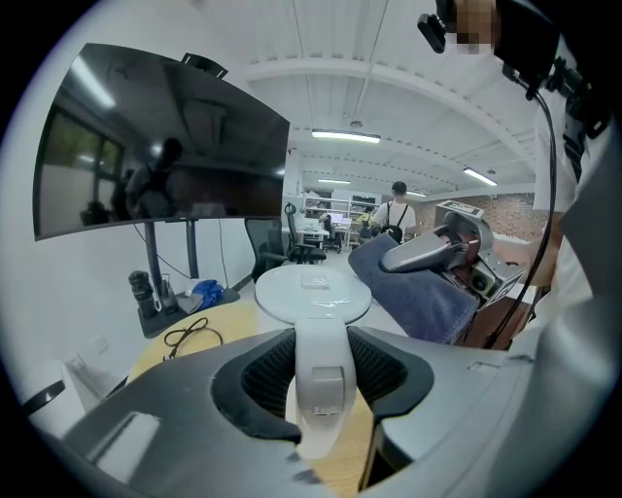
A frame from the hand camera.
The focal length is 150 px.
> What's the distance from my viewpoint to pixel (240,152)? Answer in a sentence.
Along the camera's viewing axis, pixel (240,152) is 0.61 metres out.
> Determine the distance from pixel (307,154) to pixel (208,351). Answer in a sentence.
The distance of pixel (307,154) from pixel (208,351) is about 4.44 metres.
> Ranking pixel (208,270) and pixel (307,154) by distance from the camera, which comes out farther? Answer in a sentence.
Of pixel (208,270) and pixel (307,154), the camera is farther from pixel (307,154).
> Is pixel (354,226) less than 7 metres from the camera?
Yep
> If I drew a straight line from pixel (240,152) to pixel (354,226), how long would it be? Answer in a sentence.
The distance of pixel (240,152) from pixel (354,226) is about 4.11 metres.
